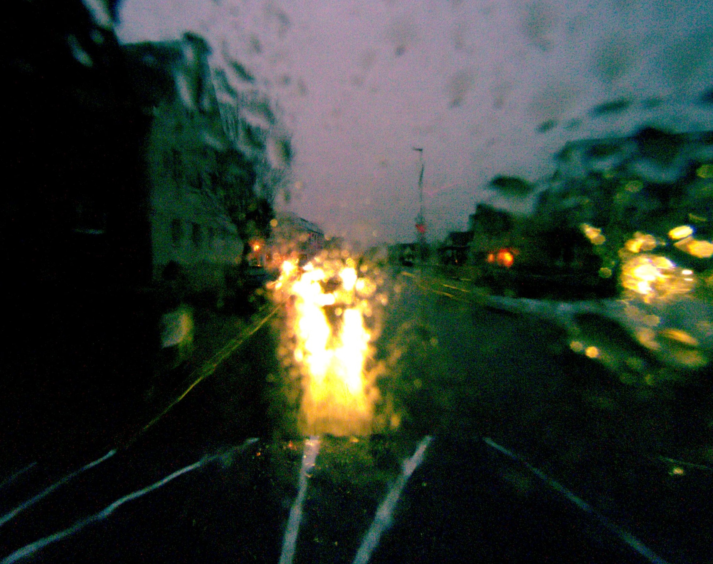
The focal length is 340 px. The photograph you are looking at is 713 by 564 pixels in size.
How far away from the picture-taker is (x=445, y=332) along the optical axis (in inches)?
322

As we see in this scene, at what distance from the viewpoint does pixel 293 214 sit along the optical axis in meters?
74.9

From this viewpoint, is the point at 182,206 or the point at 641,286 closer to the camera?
the point at 182,206

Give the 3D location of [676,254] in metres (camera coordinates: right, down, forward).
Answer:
(20.28, -1.87, 24.59)

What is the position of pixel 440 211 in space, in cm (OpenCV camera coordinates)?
(499, -438, 2158)

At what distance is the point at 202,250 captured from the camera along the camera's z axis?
1582 centimetres

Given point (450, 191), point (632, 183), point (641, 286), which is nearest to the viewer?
point (641, 286)

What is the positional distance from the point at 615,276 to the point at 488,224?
178 ft

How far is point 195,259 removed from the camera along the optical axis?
1494cm

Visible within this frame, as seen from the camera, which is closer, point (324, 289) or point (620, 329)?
point (620, 329)

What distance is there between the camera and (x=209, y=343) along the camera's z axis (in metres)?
6.88

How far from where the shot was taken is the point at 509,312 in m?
10.8

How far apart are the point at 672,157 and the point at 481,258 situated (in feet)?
135

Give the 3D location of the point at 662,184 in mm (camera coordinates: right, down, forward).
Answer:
(20053, -6570, 25059)

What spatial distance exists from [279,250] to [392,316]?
67047 millimetres

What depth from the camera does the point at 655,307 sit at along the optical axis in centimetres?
1198

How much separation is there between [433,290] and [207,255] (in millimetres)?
11524

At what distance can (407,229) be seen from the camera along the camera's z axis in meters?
22.1

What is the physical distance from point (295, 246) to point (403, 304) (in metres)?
63.2

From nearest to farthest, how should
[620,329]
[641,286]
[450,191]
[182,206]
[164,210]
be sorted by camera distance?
[620,329], [164,210], [182,206], [641,286], [450,191]

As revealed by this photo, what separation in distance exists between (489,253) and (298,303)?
57.7 metres

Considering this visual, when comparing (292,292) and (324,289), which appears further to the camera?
(292,292)

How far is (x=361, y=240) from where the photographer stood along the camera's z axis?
1197 inches
